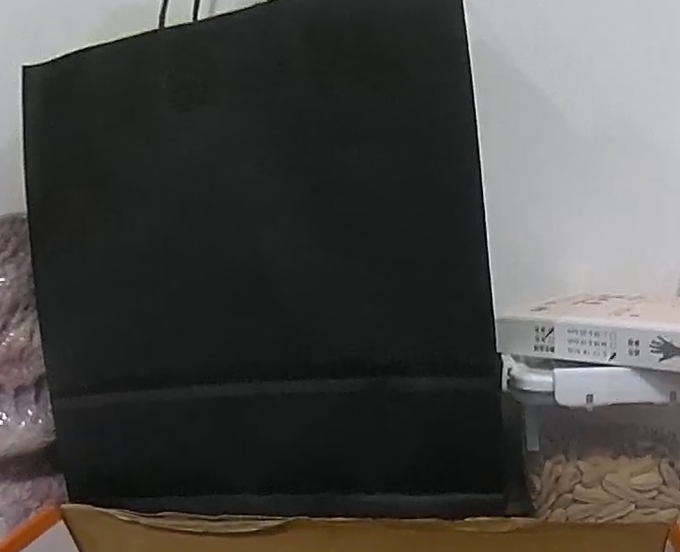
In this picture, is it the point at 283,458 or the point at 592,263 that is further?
the point at 592,263

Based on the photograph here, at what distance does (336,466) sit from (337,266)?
10.2 centimetres

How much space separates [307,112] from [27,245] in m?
0.190

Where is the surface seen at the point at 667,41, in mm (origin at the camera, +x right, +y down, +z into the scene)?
(201, -164, 392)

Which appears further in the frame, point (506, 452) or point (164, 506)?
point (164, 506)

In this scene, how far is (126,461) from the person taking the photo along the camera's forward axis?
0.368 metres

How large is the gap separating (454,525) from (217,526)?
0.119 m

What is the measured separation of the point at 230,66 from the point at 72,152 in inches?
3.91

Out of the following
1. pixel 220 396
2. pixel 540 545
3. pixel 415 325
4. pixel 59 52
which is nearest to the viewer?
pixel 540 545

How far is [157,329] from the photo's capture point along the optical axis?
0.359 metres

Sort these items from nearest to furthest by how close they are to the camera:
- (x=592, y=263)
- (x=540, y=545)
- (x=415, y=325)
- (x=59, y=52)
(x=540, y=545) → (x=415, y=325) → (x=592, y=263) → (x=59, y=52)

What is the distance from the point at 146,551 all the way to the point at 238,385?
0.339 ft

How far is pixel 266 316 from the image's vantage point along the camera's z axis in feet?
1.128

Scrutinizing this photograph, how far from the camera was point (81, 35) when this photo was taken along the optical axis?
1.528 feet

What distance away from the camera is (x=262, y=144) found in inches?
13.19

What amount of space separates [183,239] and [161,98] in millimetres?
77

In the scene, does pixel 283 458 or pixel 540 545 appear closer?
pixel 540 545

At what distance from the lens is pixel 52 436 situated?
0.388m

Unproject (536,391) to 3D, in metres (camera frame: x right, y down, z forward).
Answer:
(0.094, 0.053, 0.318)

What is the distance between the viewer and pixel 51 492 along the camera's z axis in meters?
0.404

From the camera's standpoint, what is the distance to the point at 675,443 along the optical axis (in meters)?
0.317

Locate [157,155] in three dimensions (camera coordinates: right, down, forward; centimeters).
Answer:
(-9.4, -6.6, 35.0)

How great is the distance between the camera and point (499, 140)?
1.388ft
